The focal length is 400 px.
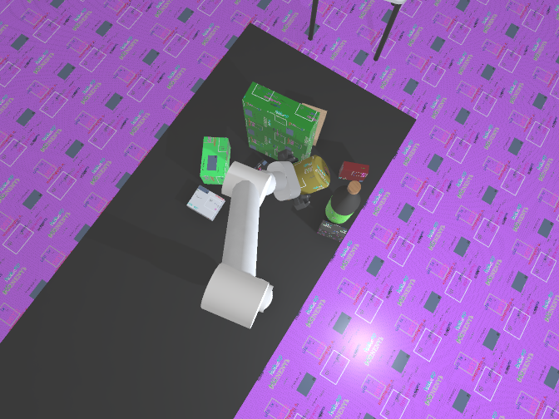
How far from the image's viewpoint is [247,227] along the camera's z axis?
27.06 inches

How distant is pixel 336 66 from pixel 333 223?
1.30m

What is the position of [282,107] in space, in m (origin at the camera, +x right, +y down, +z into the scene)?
(0.007, -0.253, 1.004)

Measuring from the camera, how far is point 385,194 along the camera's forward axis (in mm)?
2043

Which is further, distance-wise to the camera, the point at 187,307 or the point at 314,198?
the point at 314,198

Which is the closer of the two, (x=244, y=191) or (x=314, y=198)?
(x=244, y=191)

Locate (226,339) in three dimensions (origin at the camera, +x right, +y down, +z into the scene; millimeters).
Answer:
(-152, 375, 1168)

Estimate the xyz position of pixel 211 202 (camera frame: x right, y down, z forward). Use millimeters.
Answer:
(-205, -22, 1231)

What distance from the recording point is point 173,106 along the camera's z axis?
7.013ft

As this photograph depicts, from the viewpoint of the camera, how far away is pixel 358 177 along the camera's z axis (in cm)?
124.6

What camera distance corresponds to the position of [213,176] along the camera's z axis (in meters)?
1.20

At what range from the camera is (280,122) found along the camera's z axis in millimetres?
1022

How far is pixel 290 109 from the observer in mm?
1003

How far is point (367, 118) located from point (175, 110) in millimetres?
1175

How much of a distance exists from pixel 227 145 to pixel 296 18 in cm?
139.3

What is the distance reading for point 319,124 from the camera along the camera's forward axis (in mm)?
1274

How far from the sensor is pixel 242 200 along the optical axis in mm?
739

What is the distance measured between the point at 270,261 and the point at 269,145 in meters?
0.35

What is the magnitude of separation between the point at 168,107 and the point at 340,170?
4.063 feet

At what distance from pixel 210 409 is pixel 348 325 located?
92.6cm

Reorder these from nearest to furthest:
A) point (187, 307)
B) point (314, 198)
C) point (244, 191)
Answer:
1. point (244, 191)
2. point (187, 307)
3. point (314, 198)

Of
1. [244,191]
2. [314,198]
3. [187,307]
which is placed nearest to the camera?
[244,191]
